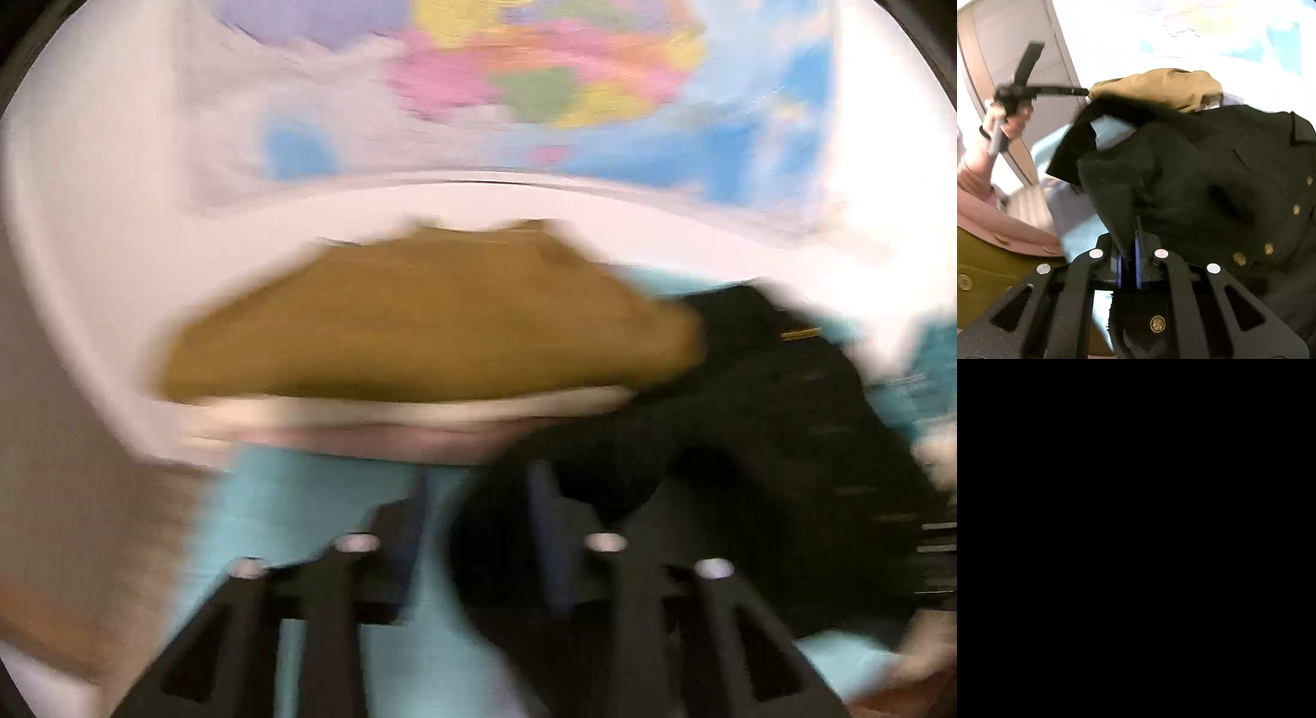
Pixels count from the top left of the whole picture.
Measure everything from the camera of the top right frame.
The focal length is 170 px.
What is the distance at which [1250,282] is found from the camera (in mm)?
114

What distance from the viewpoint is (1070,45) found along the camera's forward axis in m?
1.030

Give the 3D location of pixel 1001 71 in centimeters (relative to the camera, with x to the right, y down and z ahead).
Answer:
(-103.5, -85.4, 80.5)

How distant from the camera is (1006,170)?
139.9 cm

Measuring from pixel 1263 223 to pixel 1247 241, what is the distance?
0.030 meters

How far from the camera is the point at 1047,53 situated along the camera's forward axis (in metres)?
0.972

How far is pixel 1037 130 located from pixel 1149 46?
1.263 metres

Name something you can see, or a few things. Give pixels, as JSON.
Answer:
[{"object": "coat", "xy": [1222, 179]}]

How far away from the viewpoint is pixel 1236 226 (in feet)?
0.526

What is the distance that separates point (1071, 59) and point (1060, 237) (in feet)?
4.865

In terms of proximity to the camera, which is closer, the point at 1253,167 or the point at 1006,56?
the point at 1253,167

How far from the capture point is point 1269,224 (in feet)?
0.468

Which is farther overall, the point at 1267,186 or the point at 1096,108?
the point at 1096,108

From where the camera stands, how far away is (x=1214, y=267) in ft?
0.219

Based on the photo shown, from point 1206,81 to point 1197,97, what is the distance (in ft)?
0.223

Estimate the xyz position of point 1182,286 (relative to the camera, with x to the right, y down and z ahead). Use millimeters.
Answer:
(19, 42, 56)

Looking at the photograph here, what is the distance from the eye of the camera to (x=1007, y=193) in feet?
5.052

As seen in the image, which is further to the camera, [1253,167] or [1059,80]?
[1059,80]
